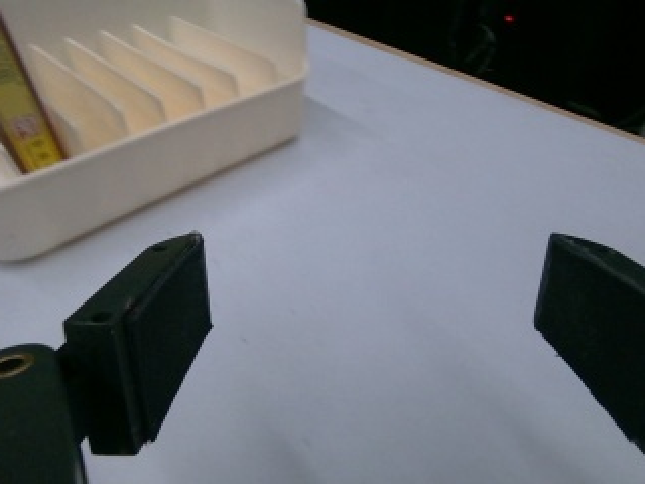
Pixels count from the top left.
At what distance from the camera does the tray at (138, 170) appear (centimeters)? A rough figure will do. I'd estimate 24 cm.
